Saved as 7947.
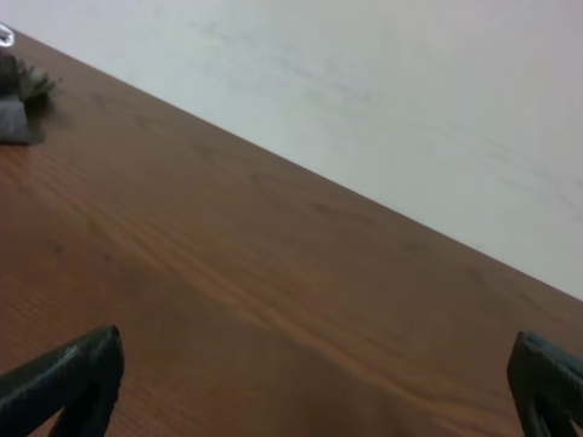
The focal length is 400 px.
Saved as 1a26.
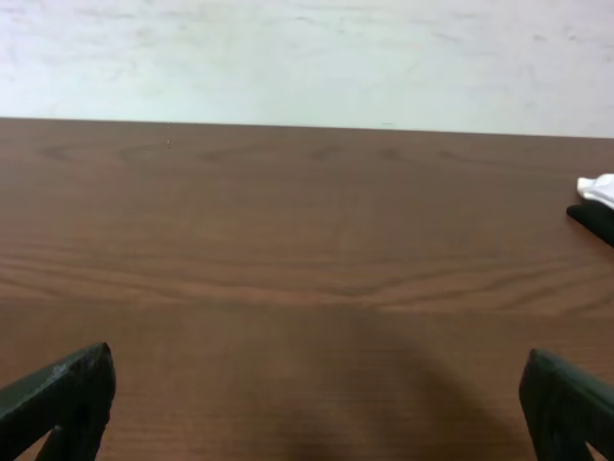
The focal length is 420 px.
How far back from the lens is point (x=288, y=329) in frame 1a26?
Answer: 0.296 metres
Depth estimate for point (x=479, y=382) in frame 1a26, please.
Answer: 0.264 metres
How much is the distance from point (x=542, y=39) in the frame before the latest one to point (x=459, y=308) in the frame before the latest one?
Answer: 0.351 metres
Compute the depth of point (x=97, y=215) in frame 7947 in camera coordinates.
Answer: 0.392 metres
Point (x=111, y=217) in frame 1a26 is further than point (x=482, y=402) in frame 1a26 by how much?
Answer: 0.152 metres
